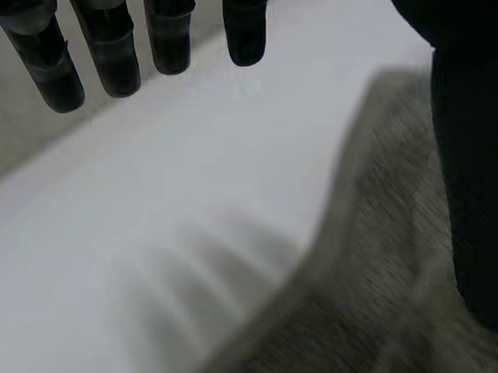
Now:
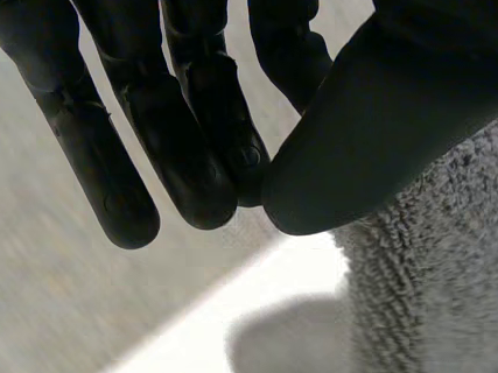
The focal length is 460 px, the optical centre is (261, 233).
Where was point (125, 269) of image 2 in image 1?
out of view
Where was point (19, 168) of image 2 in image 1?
out of view
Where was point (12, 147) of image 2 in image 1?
out of view
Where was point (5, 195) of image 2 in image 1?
out of view
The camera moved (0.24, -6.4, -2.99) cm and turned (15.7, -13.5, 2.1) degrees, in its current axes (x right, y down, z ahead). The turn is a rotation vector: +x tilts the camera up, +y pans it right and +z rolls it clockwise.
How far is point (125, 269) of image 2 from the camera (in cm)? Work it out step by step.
Match in image 1: out of view, so can't triangulate
Depth by eye ≈ 68.2 cm
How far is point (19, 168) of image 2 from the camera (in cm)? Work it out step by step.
Match in image 1: out of view, so can't triangulate
Depth by eye ≈ 62.4 cm
